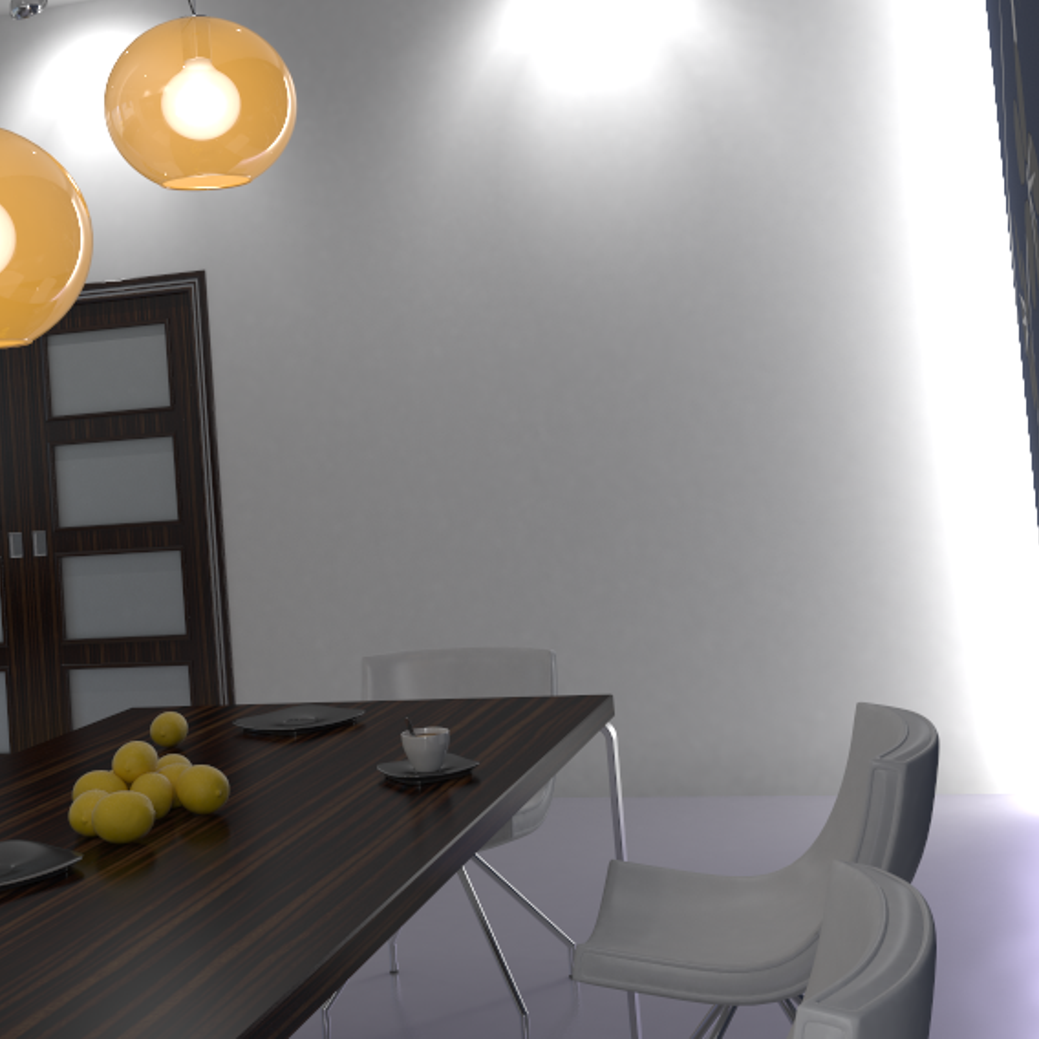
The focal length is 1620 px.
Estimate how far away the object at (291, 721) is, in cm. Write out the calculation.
Edge pixels: (238, 727), (364, 711)
True span ≈ 25.9 cm
Span in pixels = √((364 − 238)² + (727 − 711)²) = 127 px
Distance = focal length × true span / span in pixels = 1620 × 25.9 / 127 = 330.4 cm
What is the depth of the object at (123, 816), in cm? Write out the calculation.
Edge pixels: (92, 816), (154, 816)
True span ≈ 9.3 cm
Span in pixels = 154 − 92 = 62 px
Distance = focal length × true span / span in pixels = 1620 × 9.3 / 62 = 243.0 cm
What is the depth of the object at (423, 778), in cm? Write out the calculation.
Edge pixels: (380, 772), (477, 762)
True span ≈ 16.5 cm
Span in pixels = √((477 − 380)² + (772 − 762)²) = 98 px
Distance = focal length × true span / span in pixels = 1620 × 16.5 / 98 = 272.8 cm
